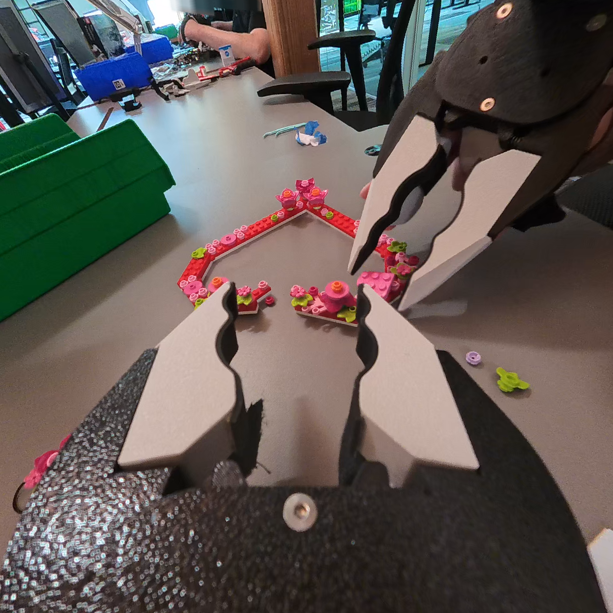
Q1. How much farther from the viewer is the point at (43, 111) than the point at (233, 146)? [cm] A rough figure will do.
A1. 113

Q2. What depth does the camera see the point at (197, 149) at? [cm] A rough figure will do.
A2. 56

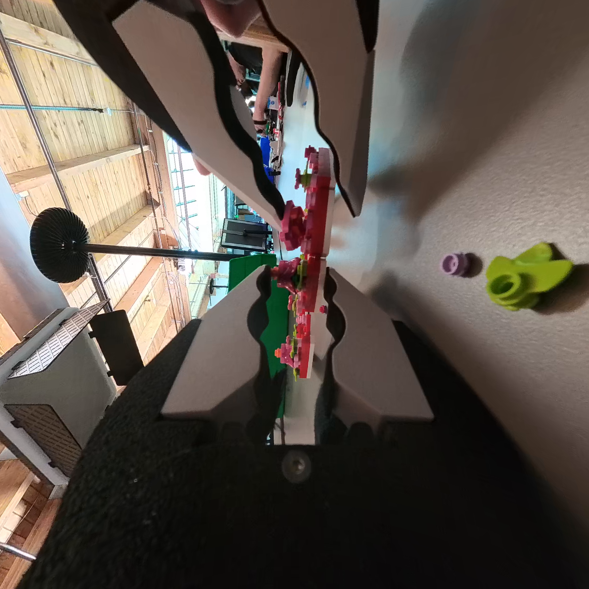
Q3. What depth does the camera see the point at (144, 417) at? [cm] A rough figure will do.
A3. 6

